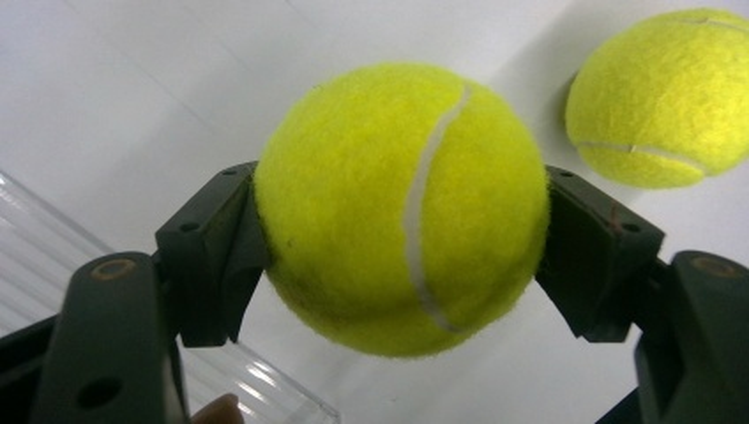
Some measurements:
**Question:** Compared with the yellow-green tennis ball near (659, 99), which side is the yellow tennis ball near (401, 196) on in the image, left or right?
**Answer:** Left.

**Question:** Toward the yellow-green tennis ball near (659, 99), does the yellow tennis ball near (401, 196) need to move up or down in the image?
**Answer:** Up.

**Question:** In this gripper camera view, is the yellow tennis ball near (401, 196) too wide to fit between fingers that open to 1 in?
**Answer:** Yes.

**Question:** depth check: moving the yellow tennis ball near (401, 196) to the yellow-green tennis ball near (659, 99), does it go closer to the camera or farther from it?
**Answer:** Farther.

